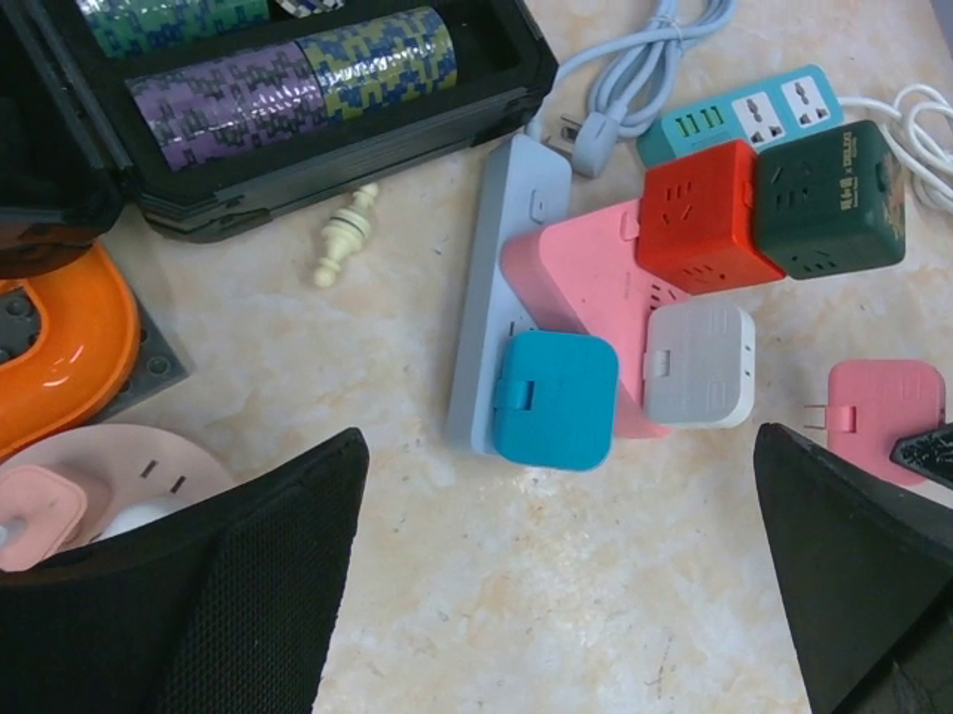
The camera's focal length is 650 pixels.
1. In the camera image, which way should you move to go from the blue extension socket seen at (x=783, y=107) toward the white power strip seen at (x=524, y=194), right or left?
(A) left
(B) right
A
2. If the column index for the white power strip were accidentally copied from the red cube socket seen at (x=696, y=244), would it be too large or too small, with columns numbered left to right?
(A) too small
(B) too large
B
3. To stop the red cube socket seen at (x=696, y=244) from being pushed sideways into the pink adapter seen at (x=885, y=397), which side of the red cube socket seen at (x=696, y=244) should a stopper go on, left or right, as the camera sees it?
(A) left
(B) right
B
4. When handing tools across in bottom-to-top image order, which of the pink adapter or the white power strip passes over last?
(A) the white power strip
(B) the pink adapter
A
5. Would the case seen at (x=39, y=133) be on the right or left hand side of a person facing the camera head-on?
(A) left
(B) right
B
